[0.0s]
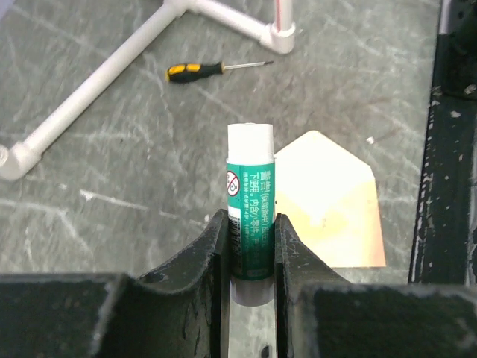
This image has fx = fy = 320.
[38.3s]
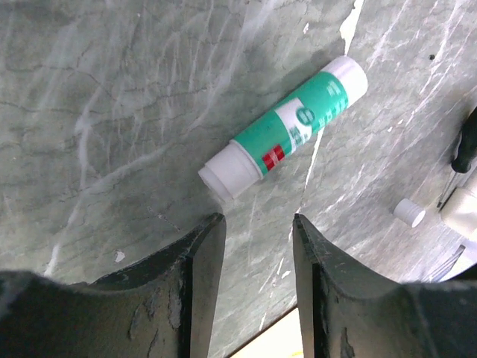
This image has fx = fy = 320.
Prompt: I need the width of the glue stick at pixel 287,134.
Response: 1.9 cm

